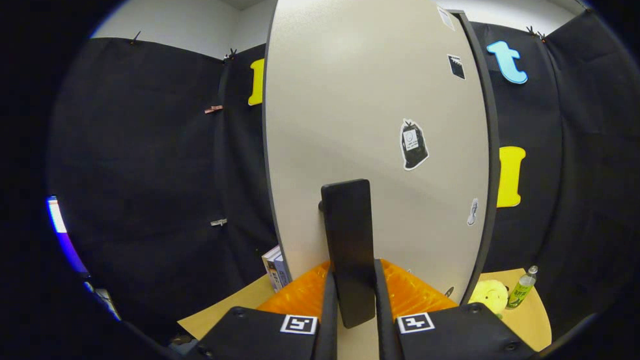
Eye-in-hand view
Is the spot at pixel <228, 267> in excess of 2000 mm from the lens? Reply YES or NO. NO
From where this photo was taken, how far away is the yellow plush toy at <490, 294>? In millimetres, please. approximately 393 mm
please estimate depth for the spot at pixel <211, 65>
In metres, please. approximately 0.931 m
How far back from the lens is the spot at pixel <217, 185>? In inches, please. approximately 40.8 in
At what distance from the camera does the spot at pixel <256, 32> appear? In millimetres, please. approximately 930 mm
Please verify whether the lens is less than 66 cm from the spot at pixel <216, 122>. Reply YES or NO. NO
